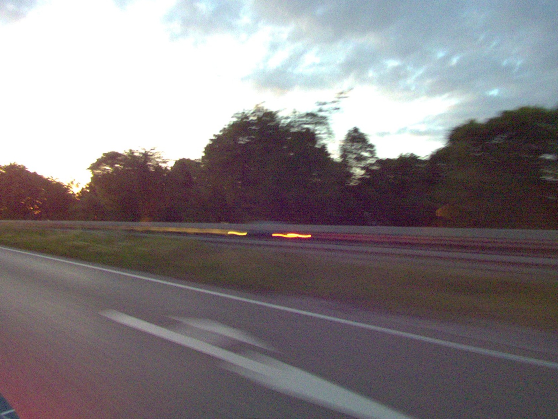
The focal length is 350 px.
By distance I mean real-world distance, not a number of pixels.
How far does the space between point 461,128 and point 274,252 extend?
30453 millimetres

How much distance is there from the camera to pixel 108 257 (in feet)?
35.4

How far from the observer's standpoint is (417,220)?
33064 mm

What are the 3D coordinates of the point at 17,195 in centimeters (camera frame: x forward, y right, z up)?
(5543, -4374, 234)

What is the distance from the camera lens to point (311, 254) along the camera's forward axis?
30.9 ft

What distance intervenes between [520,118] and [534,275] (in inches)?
1191

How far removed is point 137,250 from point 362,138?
2773 centimetres

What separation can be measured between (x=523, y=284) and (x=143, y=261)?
30.4 ft

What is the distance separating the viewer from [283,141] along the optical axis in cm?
2579

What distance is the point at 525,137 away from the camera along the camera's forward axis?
31.0m

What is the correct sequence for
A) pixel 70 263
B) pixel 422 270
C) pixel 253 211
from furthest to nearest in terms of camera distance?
pixel 253 211
pixel 70 263
pixel 422 270

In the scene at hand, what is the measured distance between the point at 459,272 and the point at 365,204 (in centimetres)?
2846

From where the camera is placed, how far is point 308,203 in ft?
92.0

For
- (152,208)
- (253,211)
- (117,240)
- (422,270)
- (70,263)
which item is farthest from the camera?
(152,208)

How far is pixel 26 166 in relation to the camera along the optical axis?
71449 millimetres

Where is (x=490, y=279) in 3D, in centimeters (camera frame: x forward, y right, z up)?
(692, 402, -129)

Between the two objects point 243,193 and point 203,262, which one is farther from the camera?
point 243,193

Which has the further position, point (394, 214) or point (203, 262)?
point (394, 214)

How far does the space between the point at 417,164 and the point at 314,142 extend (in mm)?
18195

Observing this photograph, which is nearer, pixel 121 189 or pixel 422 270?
pixel 422 270

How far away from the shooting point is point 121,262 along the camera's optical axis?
33.0ft

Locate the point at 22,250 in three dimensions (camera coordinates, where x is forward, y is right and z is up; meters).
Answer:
(14.53, -11.25, -1.74)

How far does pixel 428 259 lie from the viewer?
7697 millimetres
